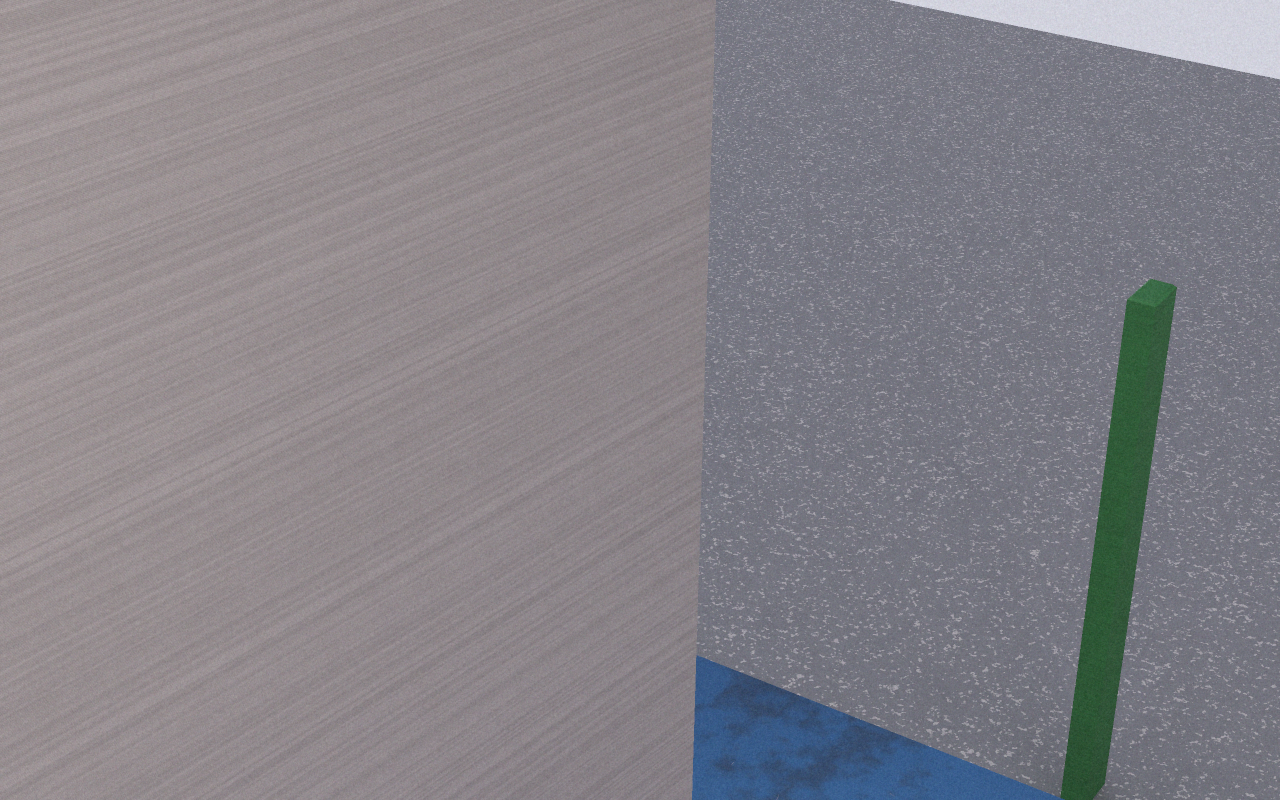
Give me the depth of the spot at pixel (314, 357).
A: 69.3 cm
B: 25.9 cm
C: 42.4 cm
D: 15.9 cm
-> C: 42.4 cm
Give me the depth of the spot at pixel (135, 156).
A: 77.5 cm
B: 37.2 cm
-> B: 37.2 cm
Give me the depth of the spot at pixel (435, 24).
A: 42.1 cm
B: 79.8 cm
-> A: 42.1 cm
